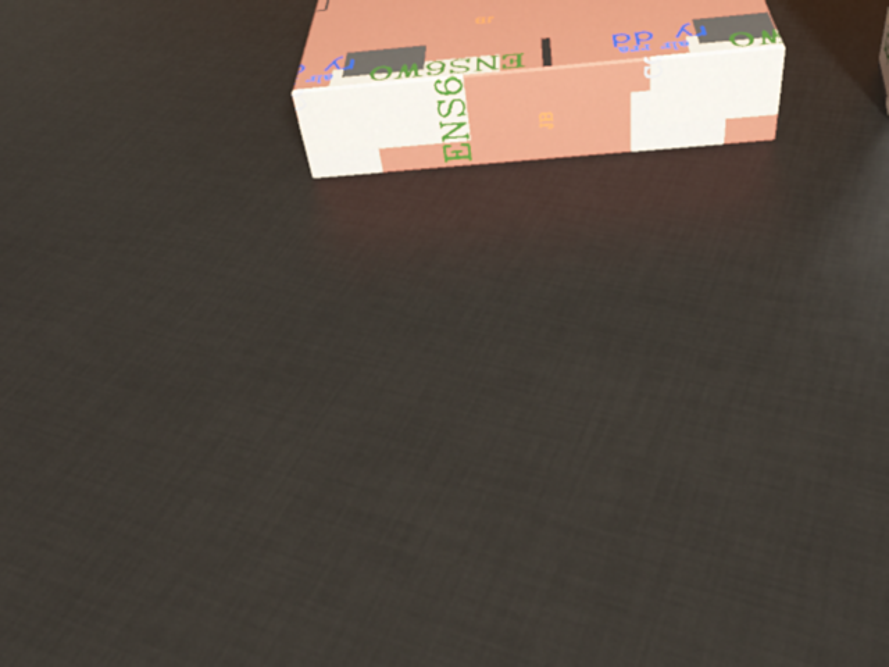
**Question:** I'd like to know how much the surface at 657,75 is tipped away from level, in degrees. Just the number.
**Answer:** 90

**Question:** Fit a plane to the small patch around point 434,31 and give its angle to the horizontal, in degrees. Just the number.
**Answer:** 0

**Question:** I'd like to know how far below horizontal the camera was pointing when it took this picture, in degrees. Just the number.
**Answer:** 43

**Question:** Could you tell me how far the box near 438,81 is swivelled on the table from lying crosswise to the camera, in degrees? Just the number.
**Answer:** 2

